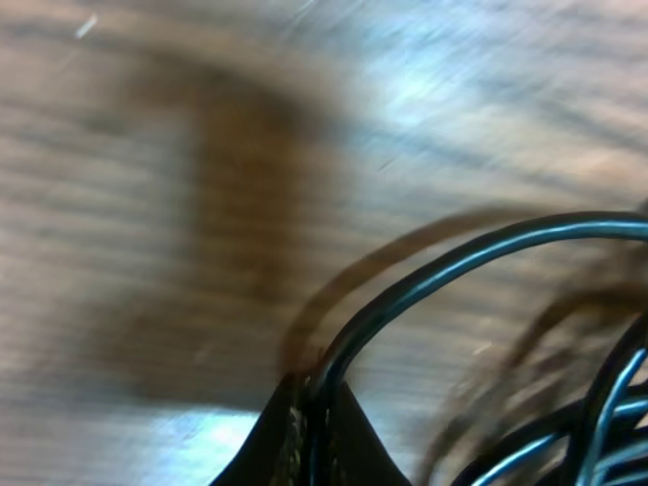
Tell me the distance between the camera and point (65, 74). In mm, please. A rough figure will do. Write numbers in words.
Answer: seventy-seven millimetres
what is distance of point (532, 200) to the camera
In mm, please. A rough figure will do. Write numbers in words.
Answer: ninety-one millimetres
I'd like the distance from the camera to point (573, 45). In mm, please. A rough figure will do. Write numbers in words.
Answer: eighty-four millimetres
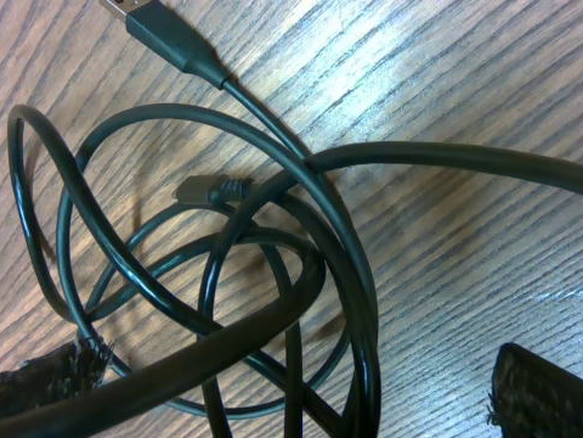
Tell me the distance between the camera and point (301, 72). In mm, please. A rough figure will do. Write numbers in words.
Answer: one hundred thirty-two millimetres
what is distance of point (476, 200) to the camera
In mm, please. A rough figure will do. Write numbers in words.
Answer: one hundred twenty-four millimetres
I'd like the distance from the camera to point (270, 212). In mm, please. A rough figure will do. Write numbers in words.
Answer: one hundred forty-four millimetres
